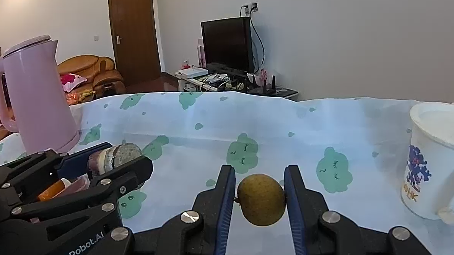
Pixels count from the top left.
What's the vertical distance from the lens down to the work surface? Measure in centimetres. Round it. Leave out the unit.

18

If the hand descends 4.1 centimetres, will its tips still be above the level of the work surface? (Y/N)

Y

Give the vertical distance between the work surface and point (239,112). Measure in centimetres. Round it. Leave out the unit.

4

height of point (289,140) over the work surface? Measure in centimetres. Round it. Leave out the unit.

2

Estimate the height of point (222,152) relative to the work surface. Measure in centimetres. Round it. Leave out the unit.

0

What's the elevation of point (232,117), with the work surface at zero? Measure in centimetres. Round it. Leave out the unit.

4

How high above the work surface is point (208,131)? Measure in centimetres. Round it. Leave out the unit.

2

